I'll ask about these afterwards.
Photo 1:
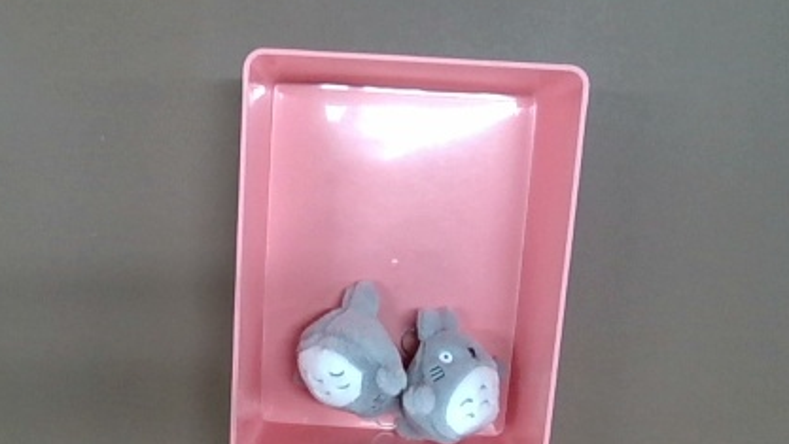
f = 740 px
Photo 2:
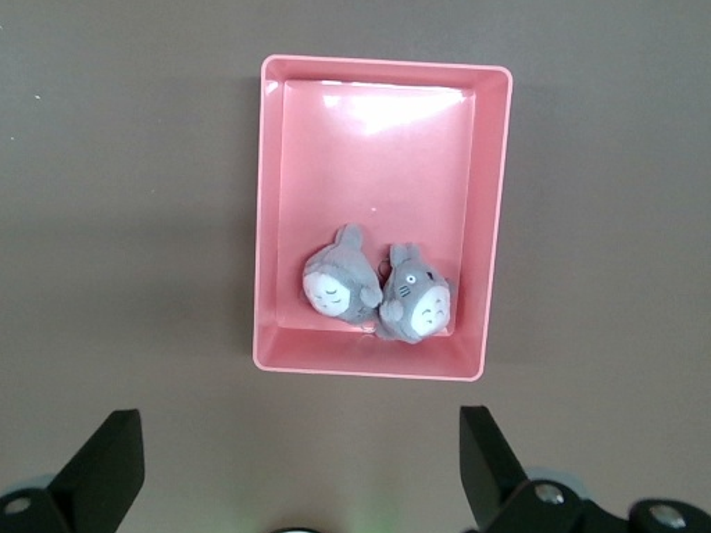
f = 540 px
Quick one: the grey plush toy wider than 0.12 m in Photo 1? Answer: no
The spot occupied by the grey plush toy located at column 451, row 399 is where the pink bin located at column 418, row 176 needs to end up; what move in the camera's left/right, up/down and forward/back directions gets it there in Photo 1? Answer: 0.019 m right, 0.180 m down and 0.049 m back
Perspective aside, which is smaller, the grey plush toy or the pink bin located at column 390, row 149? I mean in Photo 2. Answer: the grey plush toy
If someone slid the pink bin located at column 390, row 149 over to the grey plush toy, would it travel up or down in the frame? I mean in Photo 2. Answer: down
